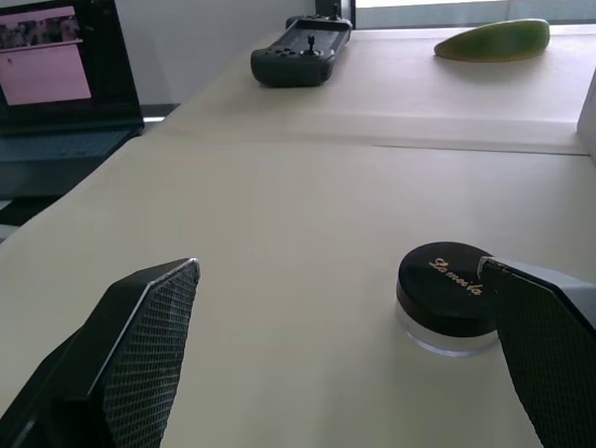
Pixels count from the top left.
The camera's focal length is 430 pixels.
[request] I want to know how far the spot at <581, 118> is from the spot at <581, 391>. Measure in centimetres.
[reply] It comes to 33.8 centimetres.
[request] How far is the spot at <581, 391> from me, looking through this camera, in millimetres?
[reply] Maybe 65 millimetres.
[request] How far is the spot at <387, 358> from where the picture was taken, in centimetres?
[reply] Its depth is about 19.1 centimetres.
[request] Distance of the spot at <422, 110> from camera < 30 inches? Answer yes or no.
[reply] yes
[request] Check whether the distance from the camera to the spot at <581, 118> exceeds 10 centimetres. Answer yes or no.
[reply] yes
